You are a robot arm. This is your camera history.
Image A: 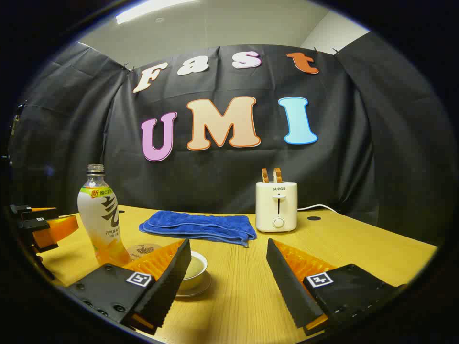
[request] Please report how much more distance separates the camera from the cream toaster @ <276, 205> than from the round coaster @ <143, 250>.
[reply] around 5.7 inches
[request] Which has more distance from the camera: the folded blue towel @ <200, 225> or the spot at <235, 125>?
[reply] the spot at <235, 125>
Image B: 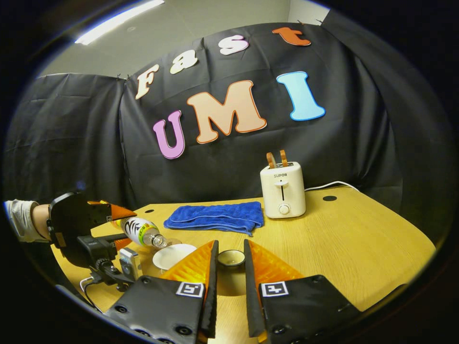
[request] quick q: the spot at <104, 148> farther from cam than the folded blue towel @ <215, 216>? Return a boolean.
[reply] true
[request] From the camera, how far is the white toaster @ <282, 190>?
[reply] around 16.4 inches
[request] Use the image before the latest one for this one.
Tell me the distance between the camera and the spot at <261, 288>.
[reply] around 6.5 inches
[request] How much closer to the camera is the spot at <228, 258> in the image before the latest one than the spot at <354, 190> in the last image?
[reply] 8.1 inches
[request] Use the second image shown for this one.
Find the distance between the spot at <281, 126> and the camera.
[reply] around 27.3 inches
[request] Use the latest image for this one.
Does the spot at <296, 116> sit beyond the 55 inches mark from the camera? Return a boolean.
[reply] false
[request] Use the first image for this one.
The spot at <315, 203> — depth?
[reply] around 25.2 inches
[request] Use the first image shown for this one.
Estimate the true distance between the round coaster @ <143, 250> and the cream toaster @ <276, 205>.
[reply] around 14.8 inches
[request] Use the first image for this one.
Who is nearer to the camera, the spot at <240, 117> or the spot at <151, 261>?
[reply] the spot at <151, 261>
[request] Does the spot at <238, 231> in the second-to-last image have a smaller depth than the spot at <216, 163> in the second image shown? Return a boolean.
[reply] true
